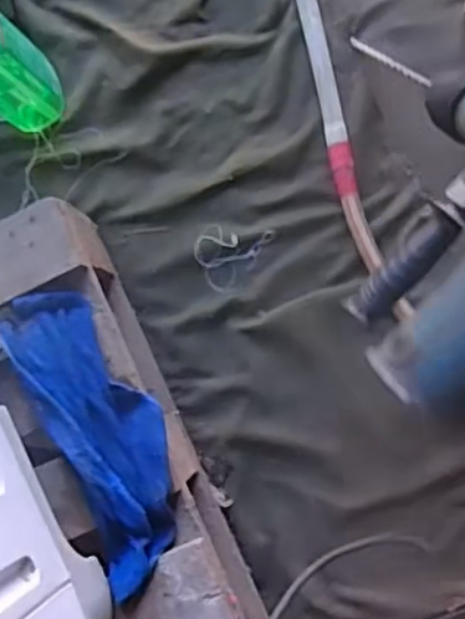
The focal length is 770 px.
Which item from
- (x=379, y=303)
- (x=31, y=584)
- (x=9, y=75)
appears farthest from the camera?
(x=9, y=75)

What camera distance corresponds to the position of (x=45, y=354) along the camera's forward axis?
725mm

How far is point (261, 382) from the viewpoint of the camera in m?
0.841

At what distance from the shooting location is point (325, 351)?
829mm

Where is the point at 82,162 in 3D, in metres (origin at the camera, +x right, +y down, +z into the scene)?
(-0.171, -0.167, 0.880)

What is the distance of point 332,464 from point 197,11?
1.703 ft

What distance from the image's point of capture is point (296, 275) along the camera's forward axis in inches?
32.90

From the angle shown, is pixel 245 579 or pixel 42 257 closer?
pixel 42 257

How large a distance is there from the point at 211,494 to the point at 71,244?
0.313 metres

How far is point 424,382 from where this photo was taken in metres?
0.531

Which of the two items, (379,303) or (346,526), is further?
(346,526)

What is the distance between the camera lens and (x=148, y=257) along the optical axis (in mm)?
873

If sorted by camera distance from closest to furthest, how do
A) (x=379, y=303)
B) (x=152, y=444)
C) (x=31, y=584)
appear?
(x=31, y=584) < (x=379, y=303) < (x=152, y=444)

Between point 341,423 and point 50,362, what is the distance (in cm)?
31.8

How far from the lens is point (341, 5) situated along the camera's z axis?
33.14 inches

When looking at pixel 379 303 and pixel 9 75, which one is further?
pixel 9 75

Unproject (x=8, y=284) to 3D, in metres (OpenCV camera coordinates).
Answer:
(-0.220, -0.025, 0.748)

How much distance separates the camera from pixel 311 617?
2.745ft

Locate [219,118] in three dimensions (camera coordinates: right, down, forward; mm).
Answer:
(-15, -210, 863)

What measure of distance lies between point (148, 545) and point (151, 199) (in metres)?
0.382

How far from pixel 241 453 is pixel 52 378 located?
23.7cm

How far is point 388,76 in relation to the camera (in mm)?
823

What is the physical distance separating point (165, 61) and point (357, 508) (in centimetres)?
53.5
